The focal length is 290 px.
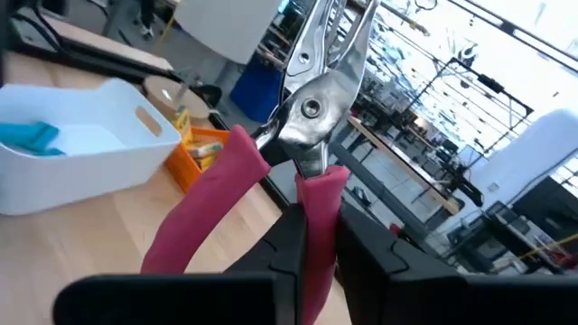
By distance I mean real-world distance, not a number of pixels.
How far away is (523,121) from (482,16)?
135.1 cm

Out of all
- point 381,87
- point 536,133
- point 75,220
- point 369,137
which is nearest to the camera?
point 75,220

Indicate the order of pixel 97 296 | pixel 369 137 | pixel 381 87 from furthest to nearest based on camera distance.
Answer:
1. pixel 381 87
2. pixel 369 137
3. pixel 97 296

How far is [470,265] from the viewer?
9.532 feet

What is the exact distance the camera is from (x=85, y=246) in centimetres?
28.8

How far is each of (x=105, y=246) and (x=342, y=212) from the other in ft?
0.989

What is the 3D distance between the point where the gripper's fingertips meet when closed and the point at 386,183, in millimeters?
3050

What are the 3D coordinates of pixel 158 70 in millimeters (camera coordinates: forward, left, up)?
(664, 303, 211)

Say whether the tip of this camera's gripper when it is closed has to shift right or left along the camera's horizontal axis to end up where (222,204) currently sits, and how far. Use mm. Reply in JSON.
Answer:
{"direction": "left", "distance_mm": 33}

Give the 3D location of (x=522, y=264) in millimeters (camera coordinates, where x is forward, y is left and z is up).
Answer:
(2691, -2155, -939)

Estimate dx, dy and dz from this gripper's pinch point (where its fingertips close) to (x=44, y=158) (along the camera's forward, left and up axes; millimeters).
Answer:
(130, 215, 22)

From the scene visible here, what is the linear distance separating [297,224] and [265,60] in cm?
336.8

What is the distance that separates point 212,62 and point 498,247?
12.167ft

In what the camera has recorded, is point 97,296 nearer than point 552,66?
Yes

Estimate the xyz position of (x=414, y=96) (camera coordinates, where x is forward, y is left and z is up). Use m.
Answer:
(3.737, -1.594, 0.861)

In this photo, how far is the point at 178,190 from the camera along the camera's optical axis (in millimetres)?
437

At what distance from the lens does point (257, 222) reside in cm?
50.4

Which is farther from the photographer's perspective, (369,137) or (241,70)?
(241,70)

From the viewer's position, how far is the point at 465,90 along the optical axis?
342.4 cm

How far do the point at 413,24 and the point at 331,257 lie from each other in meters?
4.548

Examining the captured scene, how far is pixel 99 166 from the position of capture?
29.6cm

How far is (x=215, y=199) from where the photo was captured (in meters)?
0.097

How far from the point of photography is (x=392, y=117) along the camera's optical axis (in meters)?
3.020

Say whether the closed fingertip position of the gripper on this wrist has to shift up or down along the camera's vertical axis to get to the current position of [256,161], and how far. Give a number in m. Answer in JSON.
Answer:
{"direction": "up", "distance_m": 0.019}

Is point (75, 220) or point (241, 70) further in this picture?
point (241, 70)

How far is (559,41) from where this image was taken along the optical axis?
9.991ft

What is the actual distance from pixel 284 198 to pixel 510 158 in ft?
11.239
